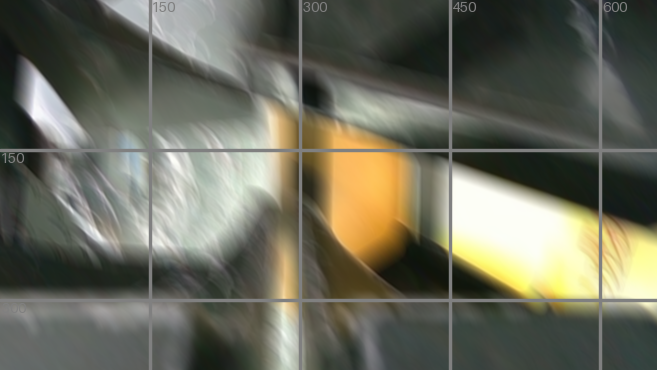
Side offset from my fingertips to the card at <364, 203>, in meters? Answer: 0.02 metres to the right.
